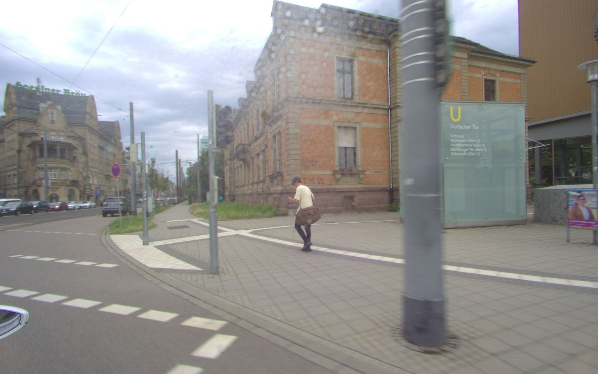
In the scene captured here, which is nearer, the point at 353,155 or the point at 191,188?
the point at 353,155

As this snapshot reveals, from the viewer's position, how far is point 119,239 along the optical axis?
11.0 meters

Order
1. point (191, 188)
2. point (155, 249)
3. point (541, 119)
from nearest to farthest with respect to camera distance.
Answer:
point (155, 249)
point (541, 119)
point (191, 188)

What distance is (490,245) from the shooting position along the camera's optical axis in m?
7.44

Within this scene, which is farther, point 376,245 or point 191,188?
point 191,188

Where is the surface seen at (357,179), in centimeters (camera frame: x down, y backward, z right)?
(-79, -1911, 363)

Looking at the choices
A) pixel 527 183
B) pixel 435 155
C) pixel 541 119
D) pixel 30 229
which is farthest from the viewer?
pixel 541 119

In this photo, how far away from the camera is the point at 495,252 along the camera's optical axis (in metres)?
6.63

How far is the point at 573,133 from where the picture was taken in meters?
28.4

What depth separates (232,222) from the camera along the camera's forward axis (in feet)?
49.3

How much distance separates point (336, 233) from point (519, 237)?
16.9ft

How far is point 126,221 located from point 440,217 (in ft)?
54.9

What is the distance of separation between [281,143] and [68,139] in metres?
65.3

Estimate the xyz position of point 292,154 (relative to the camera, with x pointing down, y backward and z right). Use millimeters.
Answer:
(-2138, -17650, -406)

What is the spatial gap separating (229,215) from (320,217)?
33.7 ft

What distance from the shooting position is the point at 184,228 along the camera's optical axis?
13421 millimetres

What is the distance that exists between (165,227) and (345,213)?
9846mm

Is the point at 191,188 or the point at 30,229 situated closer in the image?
the point at 30,229

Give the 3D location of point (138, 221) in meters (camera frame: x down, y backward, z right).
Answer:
(1.35, -15.00, -7.90)

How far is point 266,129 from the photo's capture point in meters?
22.7

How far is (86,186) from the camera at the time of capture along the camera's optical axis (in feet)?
234

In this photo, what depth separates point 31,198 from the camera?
202ft

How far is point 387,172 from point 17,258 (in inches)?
704
